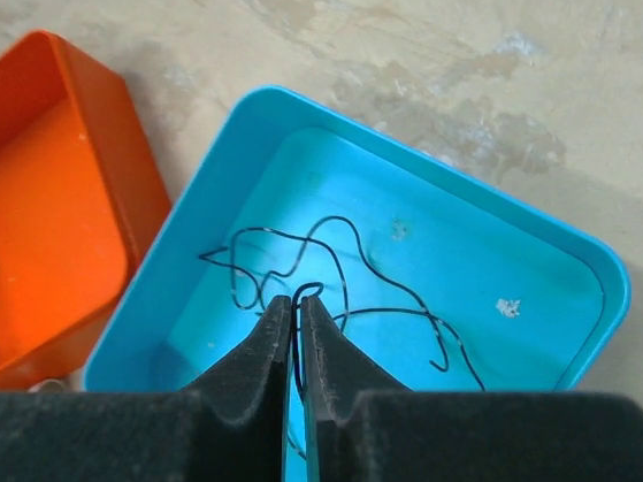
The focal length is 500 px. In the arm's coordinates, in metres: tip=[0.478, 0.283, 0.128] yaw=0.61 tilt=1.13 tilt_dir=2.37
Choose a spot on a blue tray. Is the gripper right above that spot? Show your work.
Blue tray: pixel (508, 273)
Going straight down, the gripper lands at: (380, 323)
Error right in the picture ≈ 0.063 m
Error up in the picture ≈ 0.022 m
Picture right, in the arm's axes = (cos(yaw), sin(yaw)) = (cos(0.61), sin(0.61)) = (0.820, 0.573)
Picture up, in the arm's axes = (-sin(yaw), cos(yaw)) = (-0.573, 0.820)
Move = error right · picture right + error up · picture up = 0.063 · (0.820, 0.573) + 0.022 · (-0.573, 0.820) = (0.039, 0.054) m
New position = tip + move = (0.478, 0.283) + (0.039, 0.054) = (0.517, 0.337) m
Length of the move = √(0.039² + 0.054²) = 0.067 m
Lined up (within 0.02 m)? 0.067 ≥ 0.02, so no
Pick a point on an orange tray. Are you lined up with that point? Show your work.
Orange tray: pixel (17, 198)
Going straight down, the gripper lands at: (380, 323)
Error right in the picture ≈ -0.265 m
Error up in the picture ≈ 0.095 m
Picture right, in the arm's axes = (cos(yaw), sin(yaw)) = (cos(0.61), sin(0.61)) = (0.820, 0.573)
Picture up, in the arm's axes = (-sin(yaw), cos(yaw)) = (-0.573, 0.820)
Move = error right · picture right + error up · picture up = -0.265 · (0.820, 0.573) + 0.095 · (-0.573, 0.820) = (-0.272, -0.074) m
New position = tip + move = (0.478, 0.283) + (-0.272, -0.074) = (0.206, 0.209) m
Length of the move = √((-0.272)² + (-0.074)²) = 0.282 m
Lined up (within 0.02 m)? 0.282 ≥ 0.02, so no
